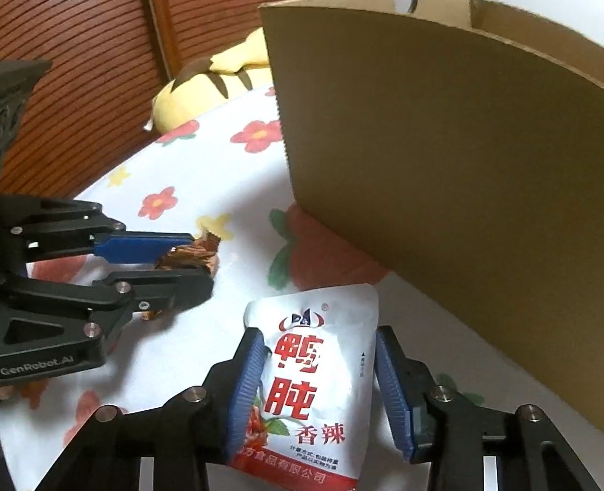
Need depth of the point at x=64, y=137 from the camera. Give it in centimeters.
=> approx. 53.0 centimeters
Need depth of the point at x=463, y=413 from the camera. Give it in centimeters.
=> approx. 6.2 centimeters
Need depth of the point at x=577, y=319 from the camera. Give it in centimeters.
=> approx. 7.0 centimeters
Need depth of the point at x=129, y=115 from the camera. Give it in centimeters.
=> approx. 63.7 centimeters
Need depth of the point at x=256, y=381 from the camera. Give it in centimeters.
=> approx. 10.2 centimeters
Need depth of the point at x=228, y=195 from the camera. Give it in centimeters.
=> approx. 20.8 centimeters
